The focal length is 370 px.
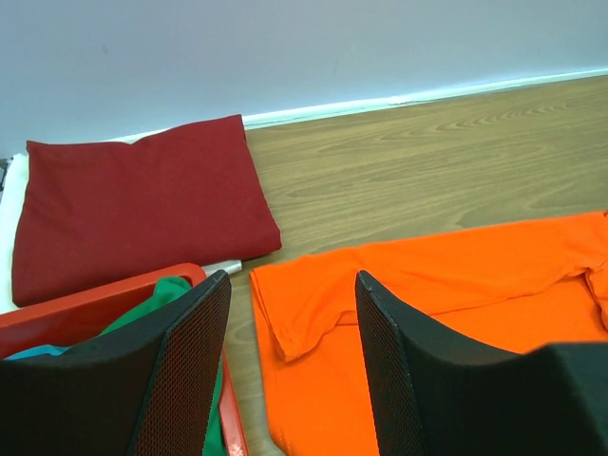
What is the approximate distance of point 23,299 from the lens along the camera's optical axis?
1.153ft

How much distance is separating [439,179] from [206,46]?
35.9cm

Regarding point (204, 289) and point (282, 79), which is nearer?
point (204, 289)

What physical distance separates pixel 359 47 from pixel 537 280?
392 mm

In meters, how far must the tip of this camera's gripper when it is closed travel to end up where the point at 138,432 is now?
0.085

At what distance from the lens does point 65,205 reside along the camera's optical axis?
417 mm

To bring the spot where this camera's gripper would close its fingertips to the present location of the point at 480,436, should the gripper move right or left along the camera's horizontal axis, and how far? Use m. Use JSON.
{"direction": "right", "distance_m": 0.030}

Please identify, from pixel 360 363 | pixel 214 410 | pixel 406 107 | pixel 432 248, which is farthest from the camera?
pixel 406 107

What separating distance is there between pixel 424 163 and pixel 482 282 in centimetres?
19.5

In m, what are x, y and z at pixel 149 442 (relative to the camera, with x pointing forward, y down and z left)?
(0.076, 0.043, 0.032)

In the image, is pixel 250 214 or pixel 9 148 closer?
pixel 250 214

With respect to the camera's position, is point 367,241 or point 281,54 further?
point 281,54

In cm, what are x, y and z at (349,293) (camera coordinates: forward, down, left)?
(40.1, 6.5, -4.6)

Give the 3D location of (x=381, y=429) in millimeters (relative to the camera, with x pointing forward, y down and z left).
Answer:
(101, 54, -21)

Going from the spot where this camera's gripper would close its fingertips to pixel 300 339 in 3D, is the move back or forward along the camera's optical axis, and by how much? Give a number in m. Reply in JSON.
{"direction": "forward", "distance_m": 0.216}

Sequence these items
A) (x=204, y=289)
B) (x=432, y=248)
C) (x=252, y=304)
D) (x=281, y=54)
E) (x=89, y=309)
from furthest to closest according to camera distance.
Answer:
(x=281, y=54) → (x=432, y=248) → (x=252, y=304) → (x=89, y=309) → (x=204, y=289)

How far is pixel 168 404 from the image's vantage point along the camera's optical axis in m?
0.086

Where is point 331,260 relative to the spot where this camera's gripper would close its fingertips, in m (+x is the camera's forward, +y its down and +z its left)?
(0.275, 0.013, -0.034)

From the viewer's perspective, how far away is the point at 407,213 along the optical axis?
0.478m

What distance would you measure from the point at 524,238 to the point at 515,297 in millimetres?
83

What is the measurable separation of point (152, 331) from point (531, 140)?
63.1 centimetres

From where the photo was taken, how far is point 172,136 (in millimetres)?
486

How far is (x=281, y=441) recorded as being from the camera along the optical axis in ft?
1.073

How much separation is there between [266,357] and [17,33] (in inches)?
18.03

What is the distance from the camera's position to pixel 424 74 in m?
0.603

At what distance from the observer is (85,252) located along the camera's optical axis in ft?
1.226

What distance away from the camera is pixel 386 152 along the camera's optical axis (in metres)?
0.541
